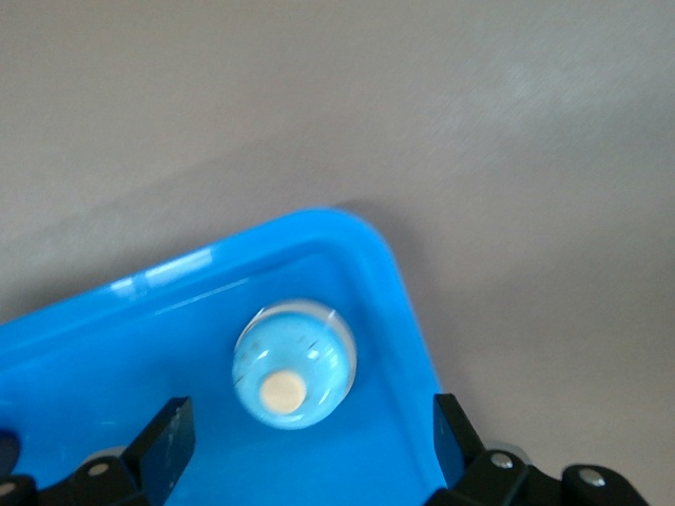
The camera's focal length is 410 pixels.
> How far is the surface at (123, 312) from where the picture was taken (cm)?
20.7 cm.
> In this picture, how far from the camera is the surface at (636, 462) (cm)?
22.5 cm.
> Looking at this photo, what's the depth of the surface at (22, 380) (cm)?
23.9 cm.
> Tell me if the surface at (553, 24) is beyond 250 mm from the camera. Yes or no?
No.
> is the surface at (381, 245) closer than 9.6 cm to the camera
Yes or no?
No.
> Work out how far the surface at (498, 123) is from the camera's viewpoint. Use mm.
202 mm.
